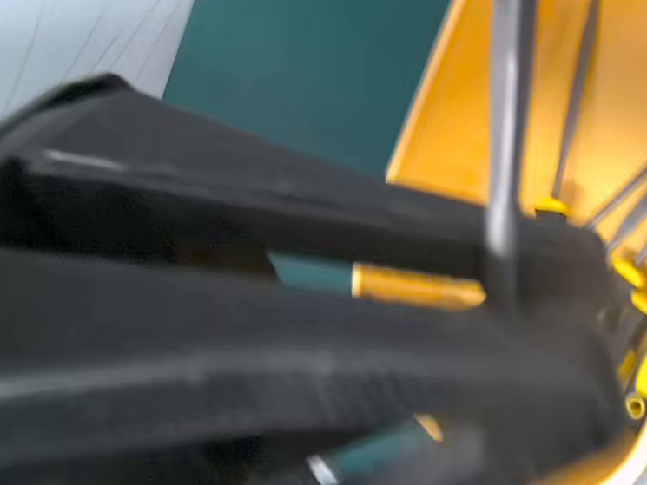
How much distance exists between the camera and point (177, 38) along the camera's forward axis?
0.625 metres

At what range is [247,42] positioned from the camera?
1.661ft

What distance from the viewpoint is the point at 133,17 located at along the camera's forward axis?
60.0 cm

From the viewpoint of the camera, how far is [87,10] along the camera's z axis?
58.0cm

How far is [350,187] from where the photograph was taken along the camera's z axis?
8.8 cm

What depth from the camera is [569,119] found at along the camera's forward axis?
28.1 centimetres

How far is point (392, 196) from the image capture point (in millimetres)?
89

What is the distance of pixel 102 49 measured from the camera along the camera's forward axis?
1.972 feet

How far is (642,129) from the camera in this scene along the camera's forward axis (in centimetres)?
25.6

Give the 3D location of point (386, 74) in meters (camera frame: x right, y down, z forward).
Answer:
(0.045, -0.105, 0.387)
